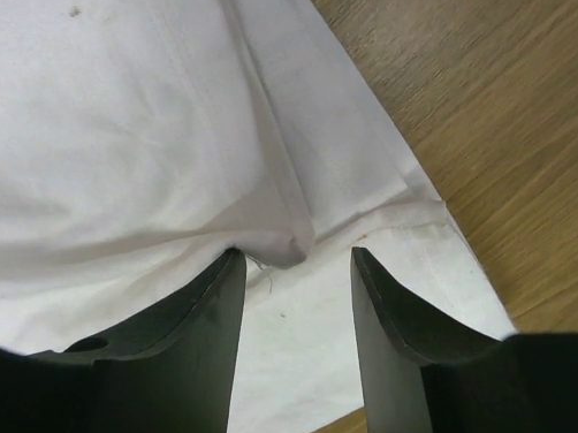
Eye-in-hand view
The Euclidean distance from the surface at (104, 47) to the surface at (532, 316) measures 8.2 in.
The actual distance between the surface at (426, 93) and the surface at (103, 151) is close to 4.2 in.
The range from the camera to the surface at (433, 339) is 3.0 in.
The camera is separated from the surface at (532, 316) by 8.1 in.
